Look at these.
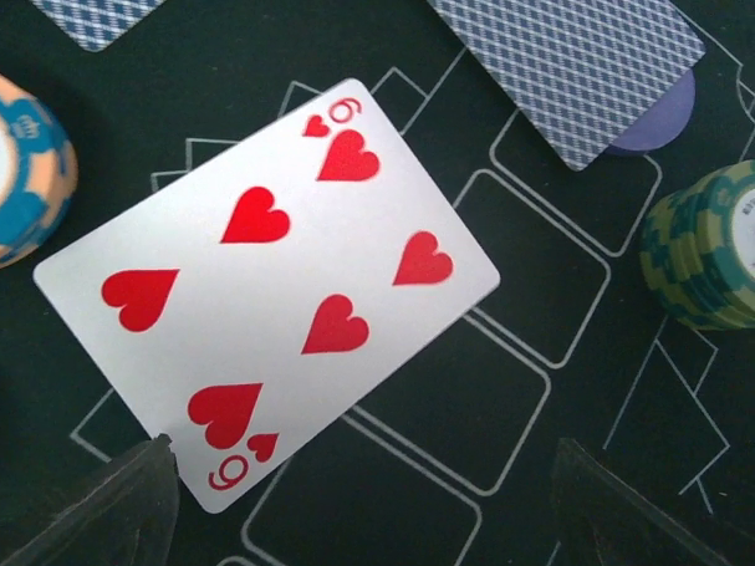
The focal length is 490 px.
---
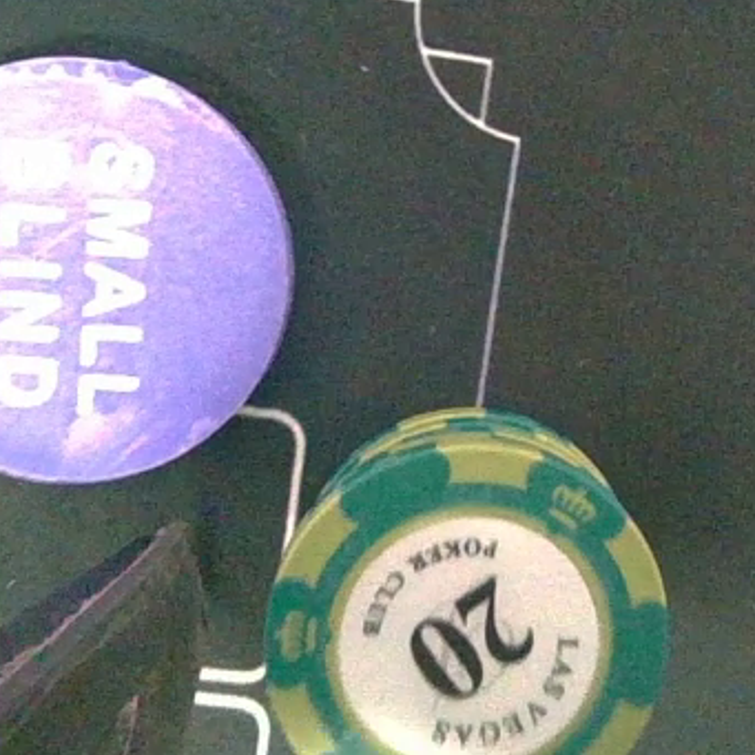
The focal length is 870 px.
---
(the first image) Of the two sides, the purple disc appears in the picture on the right.
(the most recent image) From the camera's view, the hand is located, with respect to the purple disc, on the right.
